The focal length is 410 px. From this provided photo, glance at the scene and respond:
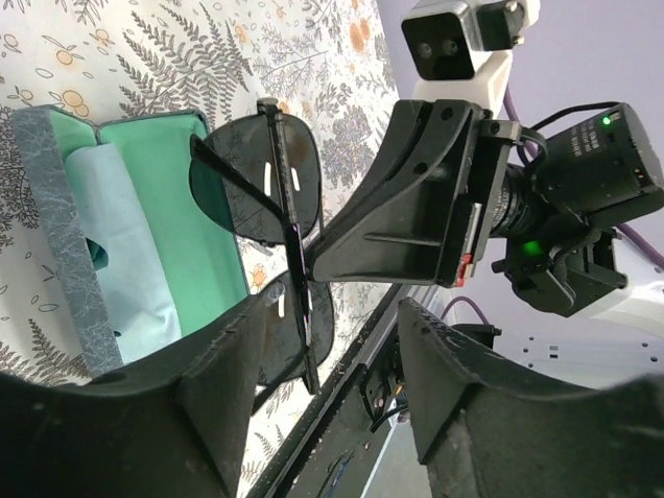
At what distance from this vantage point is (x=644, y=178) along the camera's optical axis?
0.743ft

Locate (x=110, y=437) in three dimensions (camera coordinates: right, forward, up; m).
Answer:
(-0.028, 0.051, -0.024)

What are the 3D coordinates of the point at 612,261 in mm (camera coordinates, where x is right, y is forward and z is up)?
(215, 307, -10)

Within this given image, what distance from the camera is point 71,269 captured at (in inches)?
7.51

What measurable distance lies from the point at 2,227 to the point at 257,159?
15.8cm

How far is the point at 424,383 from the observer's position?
106mm

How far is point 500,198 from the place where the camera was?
0.245m

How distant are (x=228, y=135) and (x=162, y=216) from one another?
0.491 feet

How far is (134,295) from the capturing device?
0.250 meters

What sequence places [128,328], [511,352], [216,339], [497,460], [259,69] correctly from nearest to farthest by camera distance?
[497,460], [216,339], [128,328], [259,69], [511,352]

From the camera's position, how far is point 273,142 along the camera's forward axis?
0.152 meters

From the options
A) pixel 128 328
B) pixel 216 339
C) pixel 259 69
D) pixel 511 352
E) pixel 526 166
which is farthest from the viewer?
pixel 511 352

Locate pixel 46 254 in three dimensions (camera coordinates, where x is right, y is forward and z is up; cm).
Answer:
(-16.0, 22.7, -0.3)

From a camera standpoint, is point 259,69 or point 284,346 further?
point 259,69

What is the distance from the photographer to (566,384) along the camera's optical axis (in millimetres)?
71

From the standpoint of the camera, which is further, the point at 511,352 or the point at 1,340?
the point at 511,352

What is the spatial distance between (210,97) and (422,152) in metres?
0.206

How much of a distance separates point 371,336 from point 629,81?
0.519 meters

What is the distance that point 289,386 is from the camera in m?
0.397

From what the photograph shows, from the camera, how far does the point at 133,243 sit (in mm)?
252

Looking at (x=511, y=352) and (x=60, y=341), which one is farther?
(x=511, y=352)

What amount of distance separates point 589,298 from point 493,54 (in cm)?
20.0

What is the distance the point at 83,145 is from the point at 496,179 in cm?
23.4
